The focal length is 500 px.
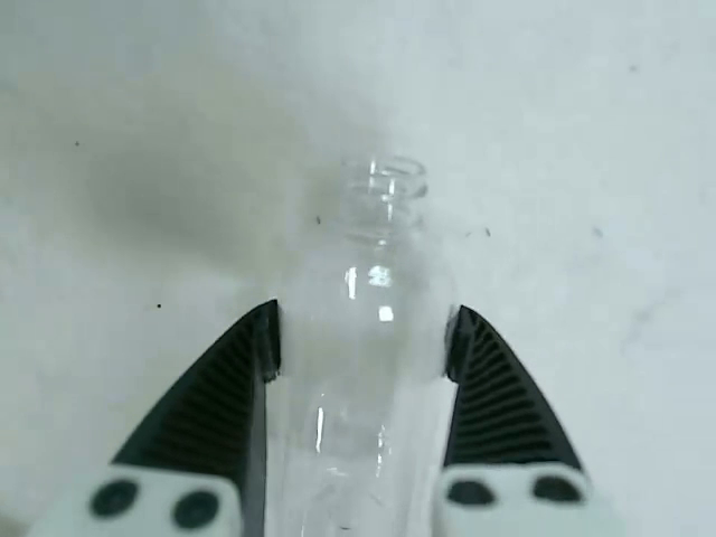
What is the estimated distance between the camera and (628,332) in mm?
139

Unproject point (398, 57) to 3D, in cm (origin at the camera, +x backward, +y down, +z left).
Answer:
(-11.3, -4.7, -0.6)

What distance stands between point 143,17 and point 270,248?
61mm

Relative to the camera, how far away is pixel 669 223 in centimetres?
12.4

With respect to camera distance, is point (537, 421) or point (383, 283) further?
point (383, 283)

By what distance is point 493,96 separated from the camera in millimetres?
114

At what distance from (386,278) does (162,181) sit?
63 millimetres

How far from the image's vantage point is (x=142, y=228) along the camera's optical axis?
0.137 metres

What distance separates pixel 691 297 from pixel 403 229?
0.255 feet

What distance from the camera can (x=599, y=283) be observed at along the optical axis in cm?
13.3

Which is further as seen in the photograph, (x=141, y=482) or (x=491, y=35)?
(x=491, y=35)

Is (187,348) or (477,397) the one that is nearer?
(477,397)

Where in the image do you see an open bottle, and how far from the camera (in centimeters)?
[377,252], 13.1 centimeters

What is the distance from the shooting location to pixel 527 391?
0.330 feet

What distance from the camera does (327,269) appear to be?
0.134 metres

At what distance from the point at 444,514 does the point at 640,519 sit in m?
0.137

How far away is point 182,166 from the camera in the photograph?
12.8 cm

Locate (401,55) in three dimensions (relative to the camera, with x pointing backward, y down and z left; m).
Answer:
(-0.112, -0.047, -0.007)
